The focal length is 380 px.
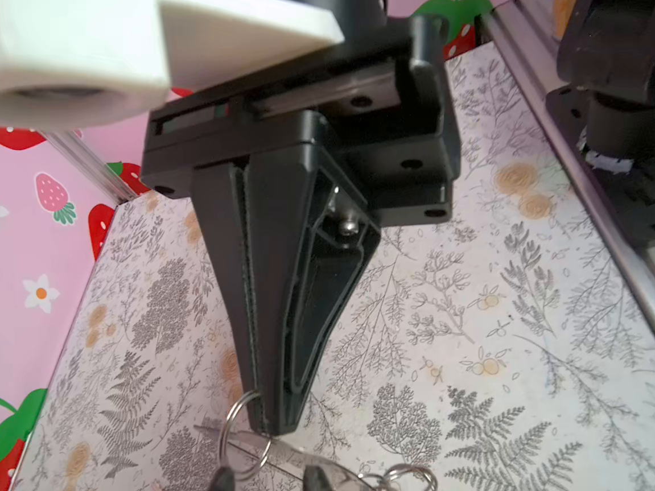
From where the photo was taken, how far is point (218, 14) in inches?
2.91

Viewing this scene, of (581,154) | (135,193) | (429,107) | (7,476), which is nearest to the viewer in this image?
(429,107)

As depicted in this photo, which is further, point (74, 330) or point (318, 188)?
point (74, 330)

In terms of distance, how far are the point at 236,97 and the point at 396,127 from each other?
50 millimetres

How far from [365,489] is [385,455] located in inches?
1.19

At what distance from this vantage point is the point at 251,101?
0.12 m

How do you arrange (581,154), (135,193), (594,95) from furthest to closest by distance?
1. (135,193)
2. (581,154)
3. (594,95)

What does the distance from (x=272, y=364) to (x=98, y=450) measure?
1.513 feet

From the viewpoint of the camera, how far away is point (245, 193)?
0.382ft

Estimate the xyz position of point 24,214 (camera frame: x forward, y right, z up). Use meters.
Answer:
(0.590, -0.522, 0.051)

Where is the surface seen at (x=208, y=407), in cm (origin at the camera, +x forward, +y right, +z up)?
(40.8, -13.6, -17.1)

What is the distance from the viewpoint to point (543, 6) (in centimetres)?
57.2

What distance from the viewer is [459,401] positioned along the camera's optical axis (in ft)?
1.08

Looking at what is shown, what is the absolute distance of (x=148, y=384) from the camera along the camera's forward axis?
1.496 ft

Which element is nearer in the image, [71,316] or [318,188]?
[318,188]

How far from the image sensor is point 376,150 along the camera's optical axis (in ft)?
0.40

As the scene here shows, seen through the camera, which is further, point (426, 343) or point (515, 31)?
point (515, 31)

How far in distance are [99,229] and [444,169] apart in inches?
31.13

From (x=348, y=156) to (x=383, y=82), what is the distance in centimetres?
2.5

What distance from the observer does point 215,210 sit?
0.381 ft

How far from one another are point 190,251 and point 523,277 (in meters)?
0.44

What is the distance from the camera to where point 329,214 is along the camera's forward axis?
134mm

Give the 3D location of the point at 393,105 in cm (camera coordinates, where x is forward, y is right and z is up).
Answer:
(11.2, 1.7, 3.6)
